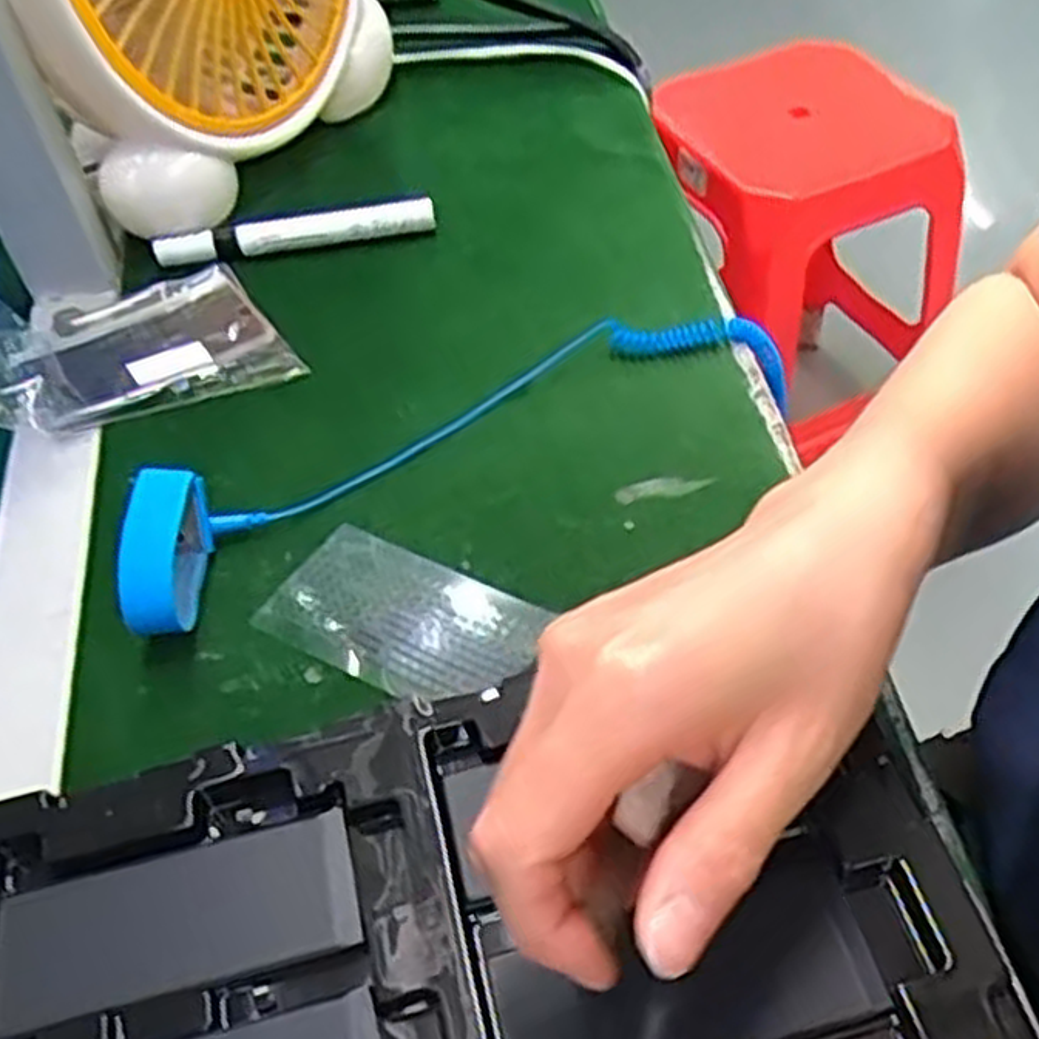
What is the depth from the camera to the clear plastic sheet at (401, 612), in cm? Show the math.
Opposite edges: (292, 572), (521, 673)
True span across the line of sight ≈ 9.7 cm
Span in the image = √((521 − 292)² + (673 − 572)²) = 250 px
Focal length ≈ 1070 px
Distance from the camera = focal length × true span ÷ span in the image = 1070 × 9.7 ÷ 250 = 41.5 cm
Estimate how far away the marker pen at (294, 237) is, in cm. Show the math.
Opposite edges: (151, 254), (435, 213)
True span across the line of sight ≈ 14.8 cm
Span in the image = √((435 − 151)² + (254 − 213)²) = 287 px
Distance from the camera = focal length × true span ÷ span in the image = 1070 × 14.8 ÷ 287 = 55.2 cm
